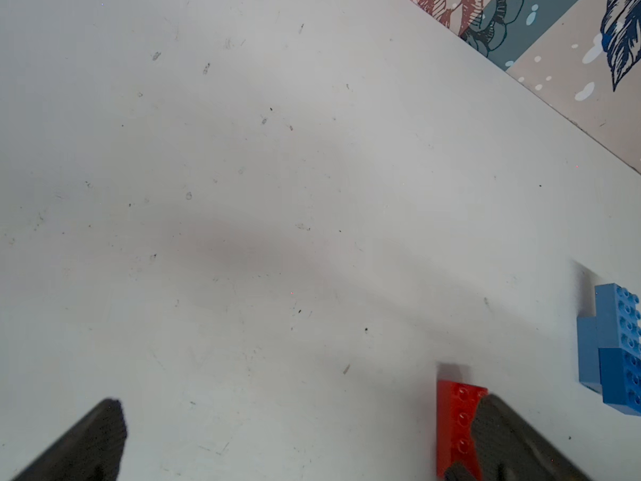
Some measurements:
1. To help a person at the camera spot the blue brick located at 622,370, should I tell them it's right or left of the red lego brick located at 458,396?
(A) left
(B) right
B
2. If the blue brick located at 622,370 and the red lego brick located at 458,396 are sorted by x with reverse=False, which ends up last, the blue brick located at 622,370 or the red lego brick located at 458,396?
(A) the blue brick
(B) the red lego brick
A
